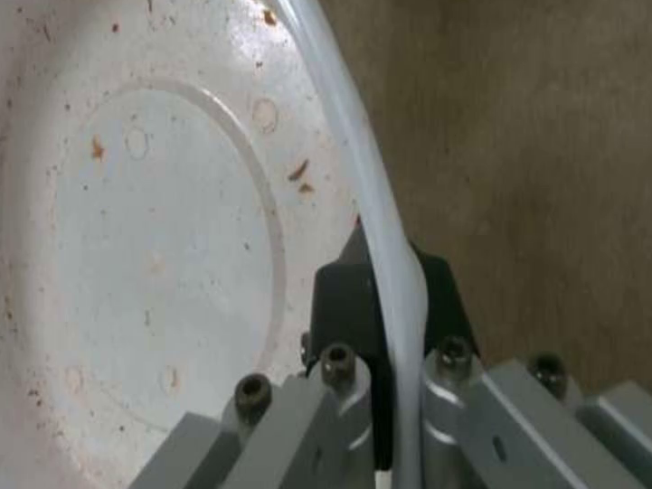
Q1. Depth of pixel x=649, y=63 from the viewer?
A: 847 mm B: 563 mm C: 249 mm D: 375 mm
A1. B

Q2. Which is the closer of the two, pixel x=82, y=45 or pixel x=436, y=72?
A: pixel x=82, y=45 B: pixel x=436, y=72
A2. A

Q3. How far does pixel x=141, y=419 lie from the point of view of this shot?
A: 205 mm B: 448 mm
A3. A

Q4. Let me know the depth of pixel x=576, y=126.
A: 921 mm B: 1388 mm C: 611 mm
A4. C

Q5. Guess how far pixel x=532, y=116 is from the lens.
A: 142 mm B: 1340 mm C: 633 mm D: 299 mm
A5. C

